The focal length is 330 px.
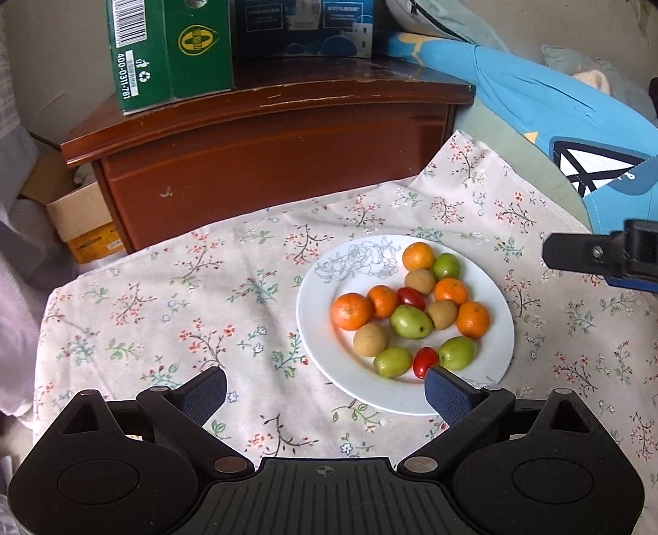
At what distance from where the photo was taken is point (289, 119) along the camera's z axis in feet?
1.072

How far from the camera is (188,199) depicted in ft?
1.125

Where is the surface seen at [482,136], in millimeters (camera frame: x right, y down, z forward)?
(210, -183, 386)

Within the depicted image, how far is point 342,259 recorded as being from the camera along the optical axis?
0.336 m

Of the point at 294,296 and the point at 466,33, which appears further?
the point at 466,33

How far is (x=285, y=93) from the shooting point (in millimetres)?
291

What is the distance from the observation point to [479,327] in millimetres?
263

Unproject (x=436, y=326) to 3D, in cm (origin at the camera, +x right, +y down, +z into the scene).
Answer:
(9.5, 5.1, 27.2)

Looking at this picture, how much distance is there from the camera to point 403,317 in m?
0.266

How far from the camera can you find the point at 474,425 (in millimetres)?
72

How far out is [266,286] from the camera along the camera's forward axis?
1.062 feet

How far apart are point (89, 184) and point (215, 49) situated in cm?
30.3

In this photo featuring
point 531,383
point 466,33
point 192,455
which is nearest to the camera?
point 192,455

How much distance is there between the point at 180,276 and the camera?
32.9cm

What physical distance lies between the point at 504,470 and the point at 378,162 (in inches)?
16.10

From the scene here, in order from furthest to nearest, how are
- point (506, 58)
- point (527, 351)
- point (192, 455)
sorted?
point (506, 58), point (527, 351), point (192, 455)

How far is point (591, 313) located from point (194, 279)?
444 mm

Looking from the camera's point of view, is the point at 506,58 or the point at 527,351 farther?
the point at 506,58

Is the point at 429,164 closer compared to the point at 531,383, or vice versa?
the point at 531,383

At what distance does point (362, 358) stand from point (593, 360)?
0.259m

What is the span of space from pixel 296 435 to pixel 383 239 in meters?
0.226

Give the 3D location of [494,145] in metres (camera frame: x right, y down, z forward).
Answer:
(0.219, -0.165, 0.371)

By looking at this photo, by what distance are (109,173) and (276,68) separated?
0.821 ft
